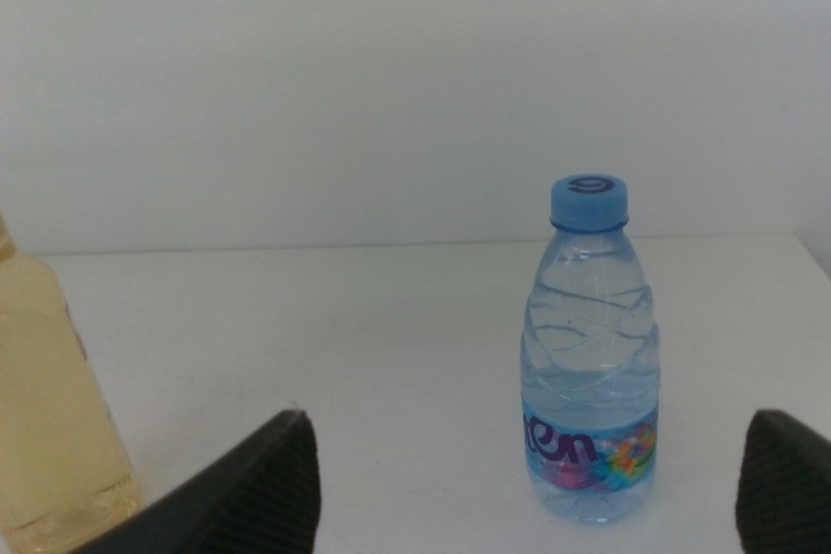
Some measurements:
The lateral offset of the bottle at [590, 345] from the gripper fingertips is 3.6 cm right.
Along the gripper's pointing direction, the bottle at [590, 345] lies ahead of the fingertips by 16.9 cm.
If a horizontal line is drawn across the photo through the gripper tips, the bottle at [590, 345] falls above it.
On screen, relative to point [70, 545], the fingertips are higher.
